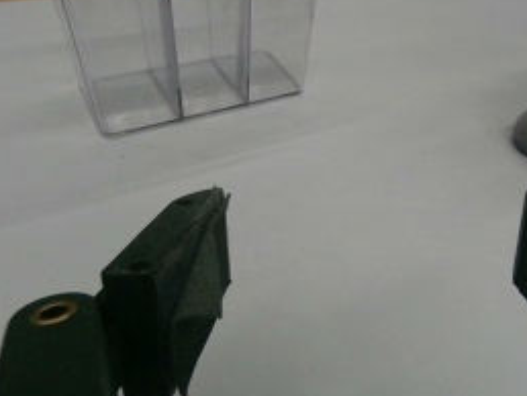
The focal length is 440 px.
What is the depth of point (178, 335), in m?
0.074
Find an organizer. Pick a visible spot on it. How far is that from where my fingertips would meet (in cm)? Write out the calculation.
Where the fingertips would meet: pixel (369, 223), depth ~ 11.2 cm
Organizer: pixel (188, 23), depth ~ 21.8 cm
Forward = object depth - fingertip depth = 21.8 - 11.2 = 10.6 cm
Right of the fingertips ~ -7.9 cm
Down from the fingertips ~ -9.3 cm
Total distance = sqrt(forward**2 + right**2 + down**2) = sqrt(10.6**2 + (-7.9)**2 + (-9.3)**2) = 16.2 cm
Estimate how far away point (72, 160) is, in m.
0.220
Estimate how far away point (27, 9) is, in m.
0.315
